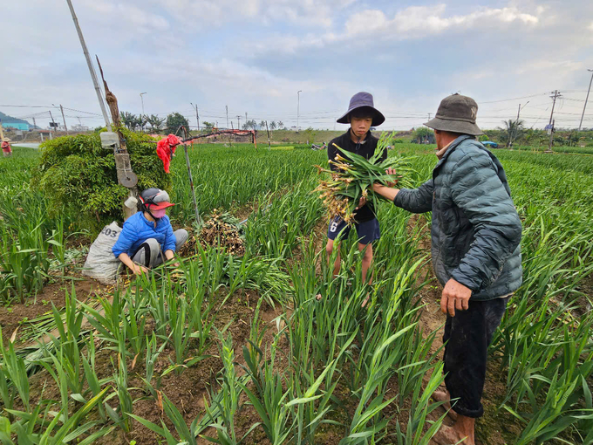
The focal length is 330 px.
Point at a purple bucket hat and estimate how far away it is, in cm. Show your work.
Pixel: (363, 104)
Opposite edges: (348, 106), (385, 117)
Size in pixels = sqrt((385 - 348)**2 + (117 - 106)**2) = 39 px
Actual size ~ 30.9 cm
Depth = focal length * actual size / size in pixels = 330 * 30.9 / 39 = 261.5 cm
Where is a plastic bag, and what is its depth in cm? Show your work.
Pixel: (104, 256)
Opposite edges: (98, 281), (112, 222)
Size in pixels = sqrt((112 - 98)**2 + (281 - 222)**2) = 61 px
Actual size ~ 55.5 cm
Depth = focal length * actual size / size in pixels = 330 * 55.5 / 61 = 300.2 cm
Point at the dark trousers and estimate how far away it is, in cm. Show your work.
Pixel: (470, 352)
Opposite edges: (459, 414), (479, 301)
Size in pixels = sqrt((479 - 459)**2 + (414 - 301)**2) = 115 px
Actual size ~ 61.8 cm
Depth = focal length * actual size / size in pixels = 330 * 61.8 / 115 = 177.3 cm
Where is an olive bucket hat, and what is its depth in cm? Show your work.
Pixel: (456, 115)
Opposite edges: (424, 124), (475, 116)
Size in pixels = sqrt((475 - 424)**2 + (124 - 116)**2) = 52 px
Actual size ~ 28.3 cm
Depth = focal length * actual size / size in pixels = 330 * 28.3 / 52 = 179.6 cm
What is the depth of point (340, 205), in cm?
253.0
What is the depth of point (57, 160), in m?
3.23
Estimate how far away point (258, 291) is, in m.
2.87
